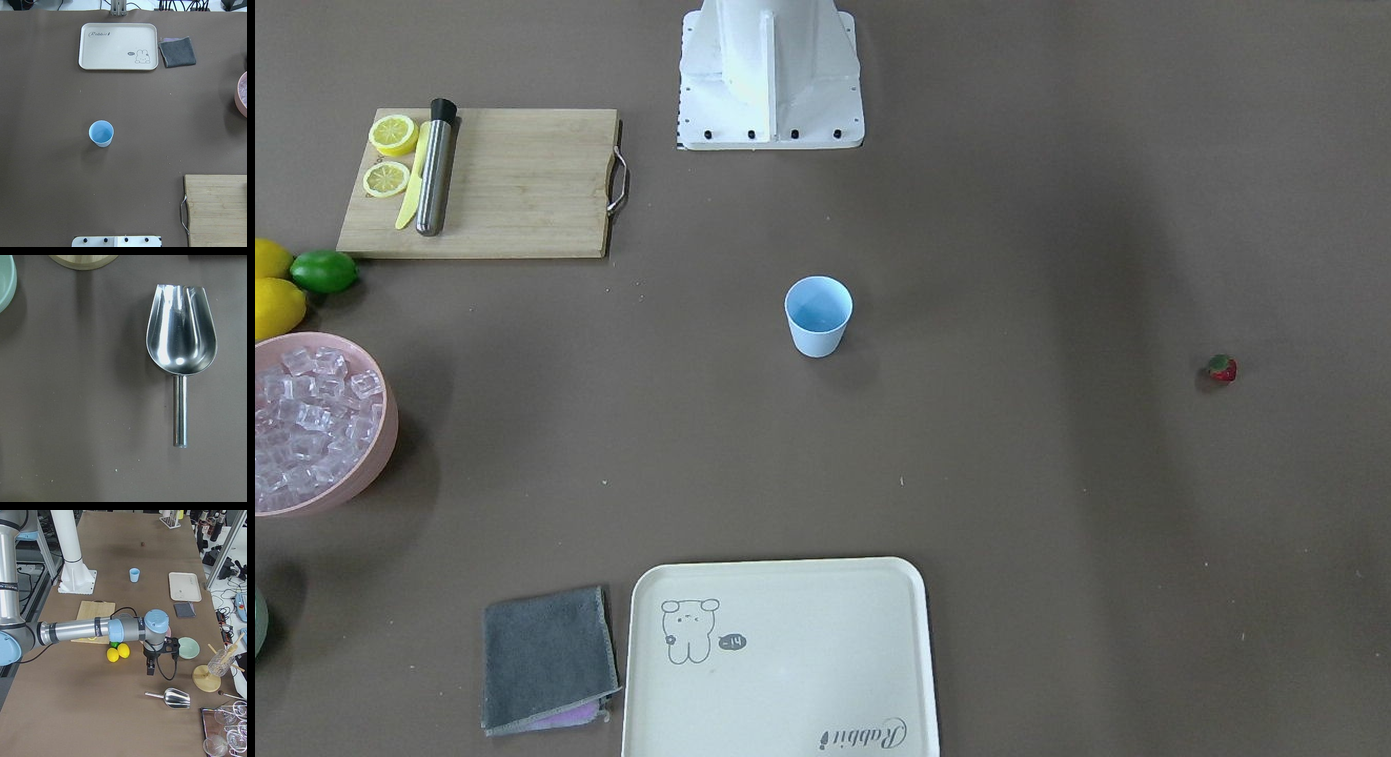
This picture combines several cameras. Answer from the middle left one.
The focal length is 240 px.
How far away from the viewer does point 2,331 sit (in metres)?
0.356

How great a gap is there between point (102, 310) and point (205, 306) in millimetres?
150

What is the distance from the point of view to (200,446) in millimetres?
364

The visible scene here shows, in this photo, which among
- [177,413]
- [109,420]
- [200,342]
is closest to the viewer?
[177,413]

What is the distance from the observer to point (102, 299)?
1.200ft

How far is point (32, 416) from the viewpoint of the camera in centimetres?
35.4

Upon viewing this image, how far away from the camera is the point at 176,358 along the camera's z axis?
0.340 meters

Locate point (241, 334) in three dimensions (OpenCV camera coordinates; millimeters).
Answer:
(182, -67, 374)

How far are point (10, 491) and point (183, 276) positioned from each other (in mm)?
418

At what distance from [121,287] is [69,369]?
5.87 inches

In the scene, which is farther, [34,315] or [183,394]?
[34,315]

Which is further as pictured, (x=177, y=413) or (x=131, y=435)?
(x=131, y=435)

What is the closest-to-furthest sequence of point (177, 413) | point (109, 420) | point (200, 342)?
point (177, 413), point (200, 342), point (109, 420)

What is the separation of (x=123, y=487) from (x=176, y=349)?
0.217 meters

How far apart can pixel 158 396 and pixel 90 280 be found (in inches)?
8.16

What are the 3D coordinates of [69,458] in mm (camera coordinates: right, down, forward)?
(-81, 121, 354)

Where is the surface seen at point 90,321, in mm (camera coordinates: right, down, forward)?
(-50, -88, 364)

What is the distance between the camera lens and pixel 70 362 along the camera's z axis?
360 mm

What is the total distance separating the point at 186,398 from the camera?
0.321m

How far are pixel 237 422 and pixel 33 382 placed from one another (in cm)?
31.4

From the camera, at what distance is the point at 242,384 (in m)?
0.371

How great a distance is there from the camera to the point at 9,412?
0.352 metres

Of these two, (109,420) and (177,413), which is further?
(109,420)
